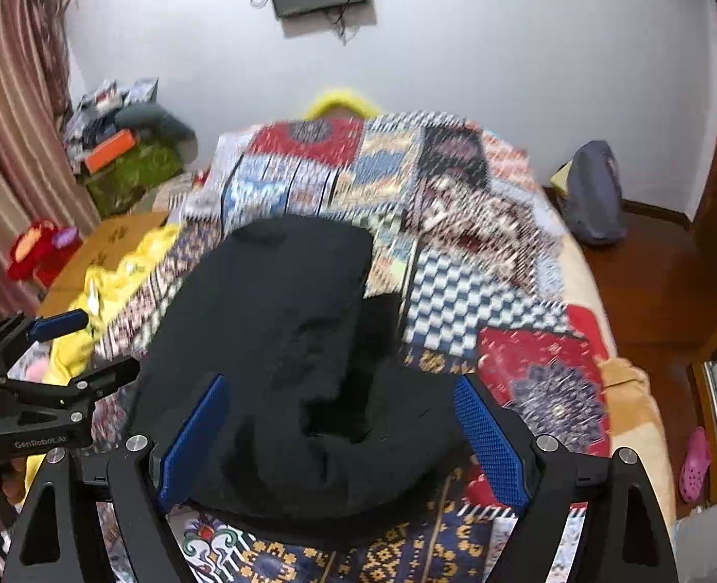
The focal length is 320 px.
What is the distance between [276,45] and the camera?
1057mm

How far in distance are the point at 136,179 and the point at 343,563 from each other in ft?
5.607

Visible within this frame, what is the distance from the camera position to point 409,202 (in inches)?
19.73

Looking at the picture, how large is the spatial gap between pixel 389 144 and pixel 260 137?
295 mm

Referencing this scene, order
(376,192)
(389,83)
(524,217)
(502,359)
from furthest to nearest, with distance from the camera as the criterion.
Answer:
(389,83), (376,192), (524,217), (502,359)

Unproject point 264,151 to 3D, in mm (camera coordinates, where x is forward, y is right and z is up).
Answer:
(625, -201, 308)

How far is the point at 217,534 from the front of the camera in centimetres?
17.6

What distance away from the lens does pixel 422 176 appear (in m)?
0.527

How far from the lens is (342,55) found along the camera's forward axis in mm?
1078

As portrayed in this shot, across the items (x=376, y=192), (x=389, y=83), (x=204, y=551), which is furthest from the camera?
(x=389, y=83)

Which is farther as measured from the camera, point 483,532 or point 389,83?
point 389,83

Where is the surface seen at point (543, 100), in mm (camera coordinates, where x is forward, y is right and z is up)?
(1019, 816, 821)

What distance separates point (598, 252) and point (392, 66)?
1.170 m

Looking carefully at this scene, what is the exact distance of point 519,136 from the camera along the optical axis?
3.879 feet

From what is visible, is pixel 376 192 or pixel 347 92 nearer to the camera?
pixel 376 192

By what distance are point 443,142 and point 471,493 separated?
62.0 cm

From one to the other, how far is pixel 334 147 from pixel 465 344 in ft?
1.740

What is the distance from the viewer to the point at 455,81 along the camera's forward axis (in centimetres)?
107.4

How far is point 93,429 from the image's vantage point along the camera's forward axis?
0.287 metres

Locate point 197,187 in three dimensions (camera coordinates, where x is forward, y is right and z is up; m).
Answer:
(0.624, -0.361, 0.236)

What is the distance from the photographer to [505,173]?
53.9 centimetres

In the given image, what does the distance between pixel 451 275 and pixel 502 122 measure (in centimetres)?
118.3

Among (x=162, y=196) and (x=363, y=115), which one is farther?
(x=363, y=115)
